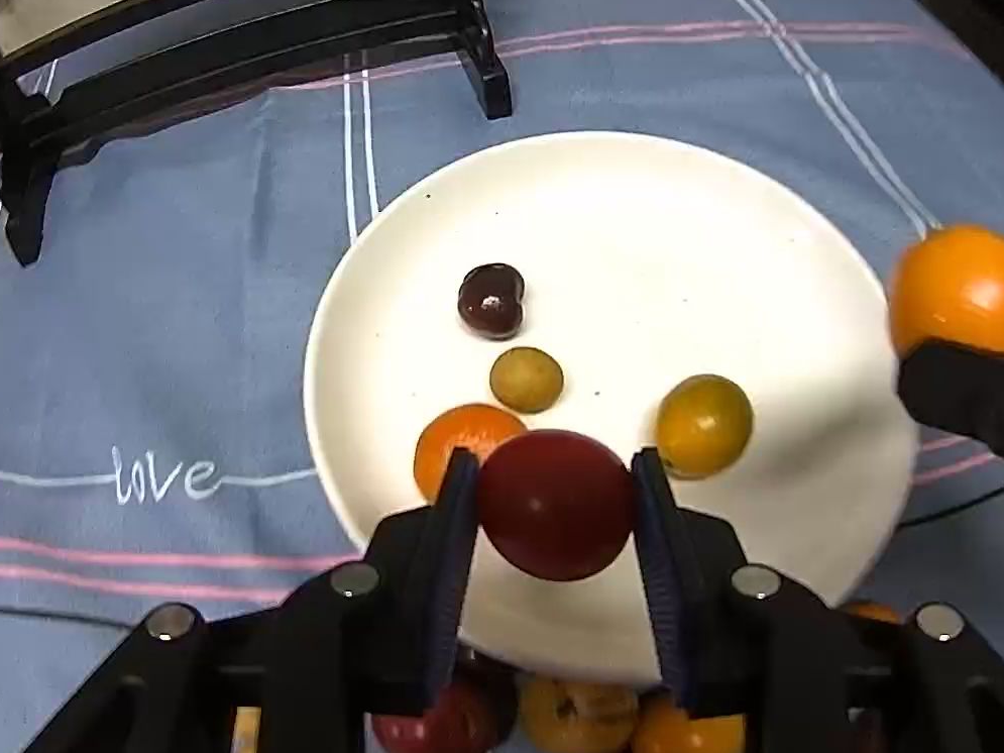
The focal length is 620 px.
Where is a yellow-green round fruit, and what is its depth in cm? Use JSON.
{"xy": [704, 425], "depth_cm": 21.5}
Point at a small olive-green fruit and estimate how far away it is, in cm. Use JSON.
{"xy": [525, 380], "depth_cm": 23.8}
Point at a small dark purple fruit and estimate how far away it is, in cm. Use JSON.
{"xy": [492, 299], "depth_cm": 25.9}
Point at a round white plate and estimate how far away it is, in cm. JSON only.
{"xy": [654, 231], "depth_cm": 30.7}
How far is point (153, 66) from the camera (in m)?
0.33
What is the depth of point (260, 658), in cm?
6.4
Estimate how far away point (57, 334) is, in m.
0.27
